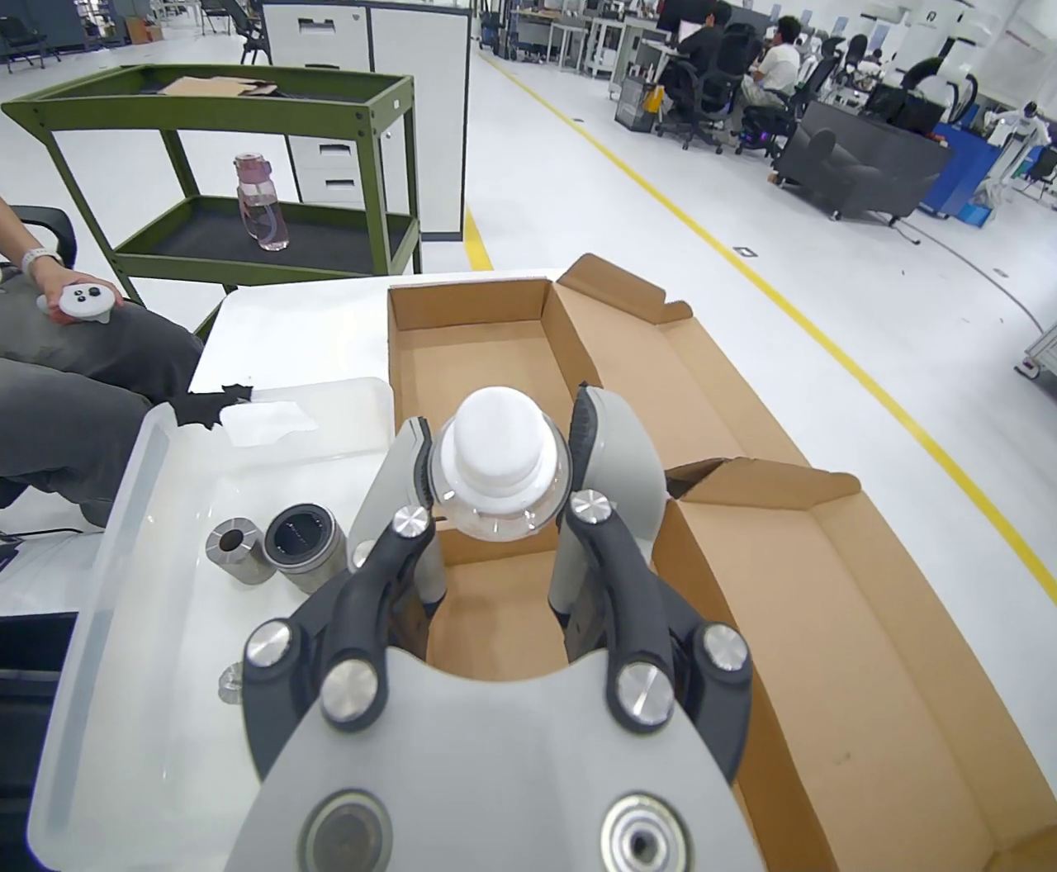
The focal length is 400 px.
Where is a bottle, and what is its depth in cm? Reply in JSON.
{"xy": [258, 201], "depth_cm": 93.5}
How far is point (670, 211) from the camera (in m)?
2.515
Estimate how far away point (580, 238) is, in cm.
211.7
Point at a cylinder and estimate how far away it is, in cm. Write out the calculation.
Location: (233, 546)
Edge pixels: (216, 526), (267, 578)
Size in the image = sqrt((267 - 216)**2 + (578 - 526)**2) = 73 px
Actual size ~ 5.9 cm
Distance = focal length * actual size / size in the image = 400 * 5.9 / 73 = 32.3 cm
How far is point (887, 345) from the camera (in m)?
1.780
